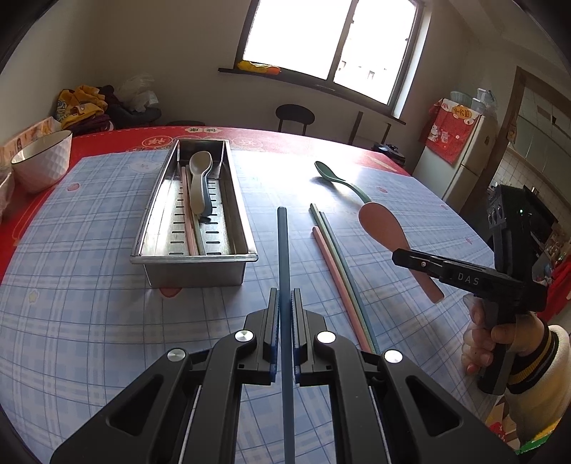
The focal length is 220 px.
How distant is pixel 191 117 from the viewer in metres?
1.057

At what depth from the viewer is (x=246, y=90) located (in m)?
1.068

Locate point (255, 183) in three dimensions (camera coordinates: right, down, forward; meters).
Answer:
(-0.044, -0.084, 0.335)

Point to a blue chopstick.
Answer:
[282, 250]

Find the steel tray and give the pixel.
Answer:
(194, 255)

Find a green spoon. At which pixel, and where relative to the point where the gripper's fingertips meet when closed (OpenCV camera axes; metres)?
(329,173), offset (0.092, -0.162, 0.287)

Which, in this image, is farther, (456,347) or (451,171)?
(451,171)

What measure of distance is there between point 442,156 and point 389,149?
633 millimetres

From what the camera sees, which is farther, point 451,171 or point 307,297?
point 451,171

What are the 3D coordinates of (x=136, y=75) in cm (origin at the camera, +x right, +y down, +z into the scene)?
(-70.0, -77.1, 65.0)

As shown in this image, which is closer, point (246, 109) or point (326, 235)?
point (326, 235)

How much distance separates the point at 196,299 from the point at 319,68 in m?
1.658

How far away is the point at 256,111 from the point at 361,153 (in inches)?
31.49

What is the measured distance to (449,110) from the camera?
4.164 feet

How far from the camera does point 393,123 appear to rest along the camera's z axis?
153.0 centimetres

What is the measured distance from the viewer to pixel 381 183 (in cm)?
49.5

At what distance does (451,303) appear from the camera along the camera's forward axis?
0.747 ft

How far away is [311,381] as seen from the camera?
0.211 ft

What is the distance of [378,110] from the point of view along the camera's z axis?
1.422 metres

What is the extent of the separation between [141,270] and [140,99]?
1024 millimetres
